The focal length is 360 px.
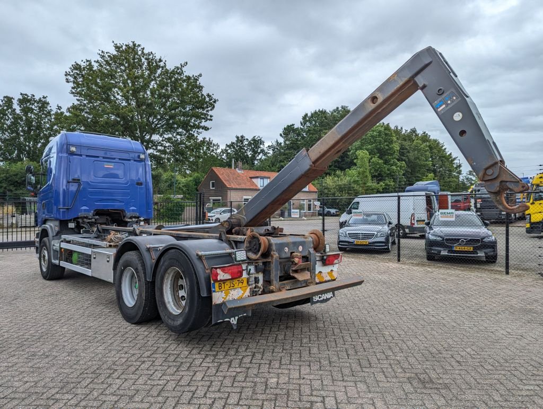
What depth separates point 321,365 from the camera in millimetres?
3607

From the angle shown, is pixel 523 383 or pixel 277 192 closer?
pixel 523 383

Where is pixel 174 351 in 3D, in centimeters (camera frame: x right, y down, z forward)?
(-107, 163, 393)

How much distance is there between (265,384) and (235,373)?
373 millimetres

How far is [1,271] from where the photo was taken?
348 inches

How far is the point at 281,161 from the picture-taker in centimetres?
7038

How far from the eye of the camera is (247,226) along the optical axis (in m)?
5.21

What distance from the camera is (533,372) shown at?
3492 mm

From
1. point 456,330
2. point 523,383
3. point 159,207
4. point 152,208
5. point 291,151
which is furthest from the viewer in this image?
point 291,151

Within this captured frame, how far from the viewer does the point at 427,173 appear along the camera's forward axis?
6625 centimetres

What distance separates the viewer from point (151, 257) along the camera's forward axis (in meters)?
4.57

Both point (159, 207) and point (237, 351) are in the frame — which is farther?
point (159, 207)

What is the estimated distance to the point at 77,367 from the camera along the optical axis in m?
3.52

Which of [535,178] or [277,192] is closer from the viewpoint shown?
[277,192]

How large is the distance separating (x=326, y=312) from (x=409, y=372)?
2.05 m

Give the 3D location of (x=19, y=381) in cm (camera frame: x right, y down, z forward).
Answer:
(-229, 161, 323)

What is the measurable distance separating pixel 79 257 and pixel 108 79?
68.3 feet

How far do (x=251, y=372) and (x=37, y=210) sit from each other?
7.37 m

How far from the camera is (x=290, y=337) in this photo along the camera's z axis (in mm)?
4414

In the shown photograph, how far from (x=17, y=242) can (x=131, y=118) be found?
1329 centimetres

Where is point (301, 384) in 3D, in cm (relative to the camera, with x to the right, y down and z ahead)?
(28, 163, 323)

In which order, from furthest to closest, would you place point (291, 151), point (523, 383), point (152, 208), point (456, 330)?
point (291, 151) → point (152, 208) → point (456, 330) → point (523, 383)

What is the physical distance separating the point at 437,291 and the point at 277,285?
420cm
